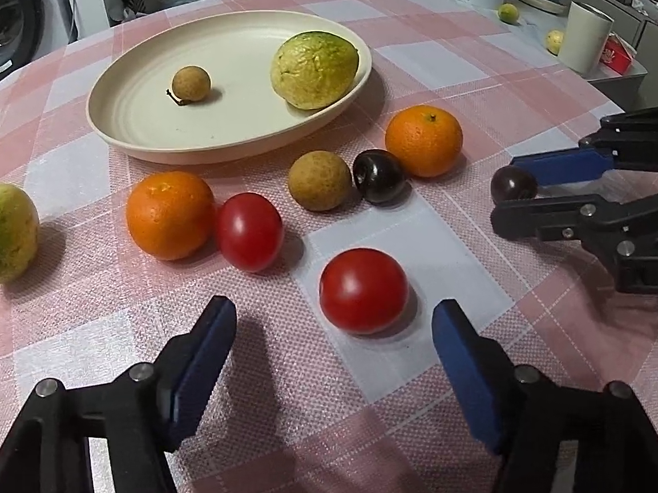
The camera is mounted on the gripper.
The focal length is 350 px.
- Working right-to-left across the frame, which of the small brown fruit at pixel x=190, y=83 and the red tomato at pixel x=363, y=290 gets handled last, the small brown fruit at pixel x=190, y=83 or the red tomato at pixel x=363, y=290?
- The small brown fruit.
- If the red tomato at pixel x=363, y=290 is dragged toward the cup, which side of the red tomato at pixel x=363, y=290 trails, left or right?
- Left.
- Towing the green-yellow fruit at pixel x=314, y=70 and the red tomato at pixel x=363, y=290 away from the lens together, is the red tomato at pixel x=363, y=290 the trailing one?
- Yes.
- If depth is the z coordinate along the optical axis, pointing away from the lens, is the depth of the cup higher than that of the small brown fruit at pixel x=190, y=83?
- Yes.
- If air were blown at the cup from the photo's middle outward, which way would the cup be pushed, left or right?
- Right.
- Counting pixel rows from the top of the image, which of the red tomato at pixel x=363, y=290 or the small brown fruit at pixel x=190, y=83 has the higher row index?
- The red tomato.
